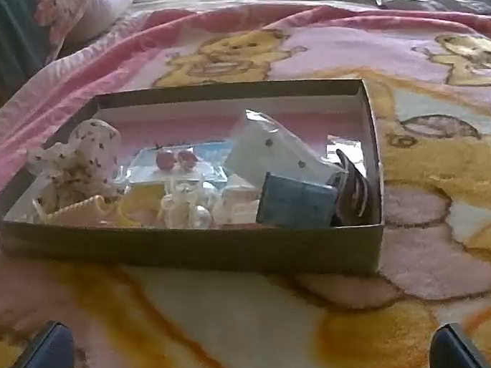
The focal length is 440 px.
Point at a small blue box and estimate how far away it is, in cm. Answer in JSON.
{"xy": [289, 202], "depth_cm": 25.8}
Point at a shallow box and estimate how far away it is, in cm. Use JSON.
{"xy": [313, 109], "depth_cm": 44.3}
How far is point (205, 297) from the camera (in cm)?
27.1
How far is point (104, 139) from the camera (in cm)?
37.1
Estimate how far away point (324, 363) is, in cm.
22.3
